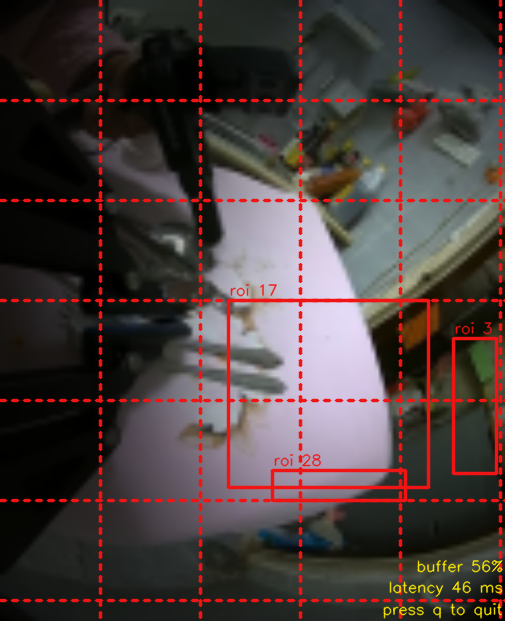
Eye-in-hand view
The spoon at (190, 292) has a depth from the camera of 13cm.
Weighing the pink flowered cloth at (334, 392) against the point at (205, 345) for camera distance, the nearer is the point at (205, 345).
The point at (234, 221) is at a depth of 31cm.
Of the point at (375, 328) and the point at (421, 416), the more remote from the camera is the point at (421, 416).
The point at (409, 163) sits 57cm from the camera.
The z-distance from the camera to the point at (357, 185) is 63cm.
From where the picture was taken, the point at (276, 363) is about 21cm away.
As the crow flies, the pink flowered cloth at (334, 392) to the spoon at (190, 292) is 18cm.
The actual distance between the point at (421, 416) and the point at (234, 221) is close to 151cm.
